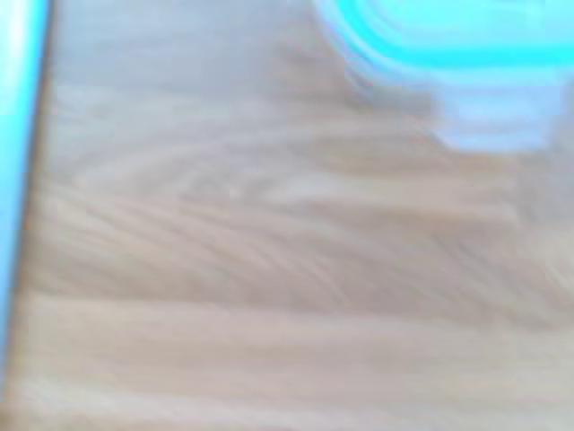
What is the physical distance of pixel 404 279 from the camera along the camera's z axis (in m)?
0.281

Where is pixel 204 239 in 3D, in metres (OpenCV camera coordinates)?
(-0.048, 0.011, 0.285)

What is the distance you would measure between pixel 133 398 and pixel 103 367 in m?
0.022

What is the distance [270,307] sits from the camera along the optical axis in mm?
281

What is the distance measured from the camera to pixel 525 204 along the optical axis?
0.283 meters

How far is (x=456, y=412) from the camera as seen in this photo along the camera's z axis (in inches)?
10.84

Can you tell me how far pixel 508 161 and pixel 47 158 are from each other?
0.800 ft

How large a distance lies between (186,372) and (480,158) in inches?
7.47

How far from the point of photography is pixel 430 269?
0.281 m

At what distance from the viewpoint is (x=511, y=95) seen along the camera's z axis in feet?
0.936

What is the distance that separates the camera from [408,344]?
278 millimetres

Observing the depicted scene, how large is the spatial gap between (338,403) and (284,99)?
0.529ft

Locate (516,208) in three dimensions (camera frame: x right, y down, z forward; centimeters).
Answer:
(11.6, -0.5, 28.3)

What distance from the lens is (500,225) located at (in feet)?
0.925

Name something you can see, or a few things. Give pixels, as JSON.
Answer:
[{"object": "lid", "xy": [449, 45]}]
